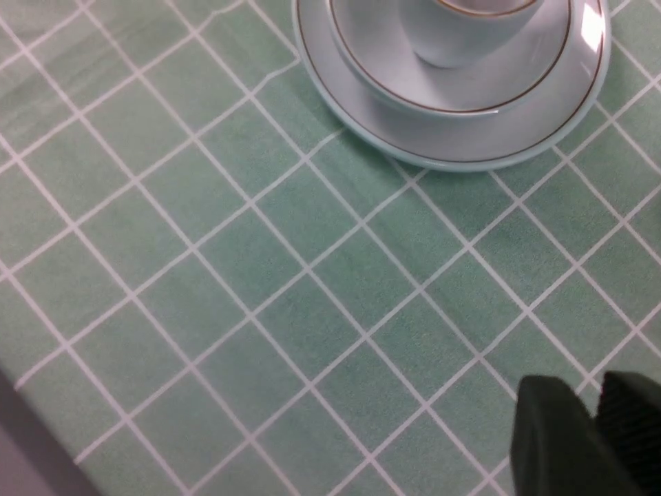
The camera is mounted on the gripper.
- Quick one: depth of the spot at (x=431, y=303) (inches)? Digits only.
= 13.3
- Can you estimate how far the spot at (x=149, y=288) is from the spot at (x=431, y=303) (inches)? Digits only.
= 5.9
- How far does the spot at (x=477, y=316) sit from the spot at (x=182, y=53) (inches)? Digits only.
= 8.7
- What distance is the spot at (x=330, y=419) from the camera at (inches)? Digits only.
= 12.7
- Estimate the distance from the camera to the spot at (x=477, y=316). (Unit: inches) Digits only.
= 13.3
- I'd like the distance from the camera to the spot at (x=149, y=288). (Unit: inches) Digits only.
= 13.0
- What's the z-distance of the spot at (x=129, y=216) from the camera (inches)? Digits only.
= 13.3
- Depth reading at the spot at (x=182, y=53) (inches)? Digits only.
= 14.1
